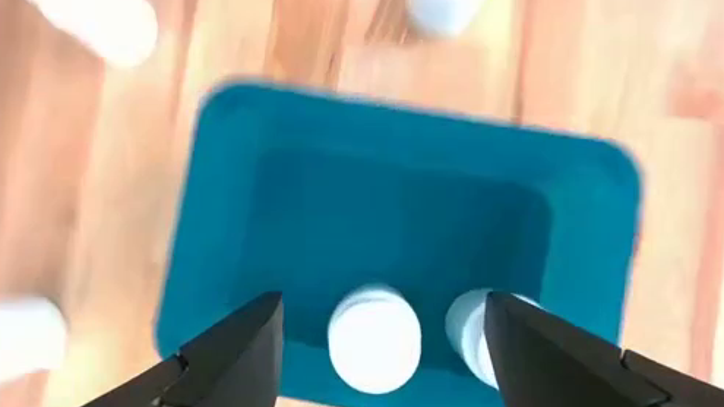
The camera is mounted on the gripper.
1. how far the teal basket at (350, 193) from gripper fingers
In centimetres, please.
Something like 15.7 centimetres.
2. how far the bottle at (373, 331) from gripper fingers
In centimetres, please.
Something like 8.2 centimetres.
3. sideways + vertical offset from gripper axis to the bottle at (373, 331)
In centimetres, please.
You'd move 0.2 centimetres to the left and 4.6 centimetres down.
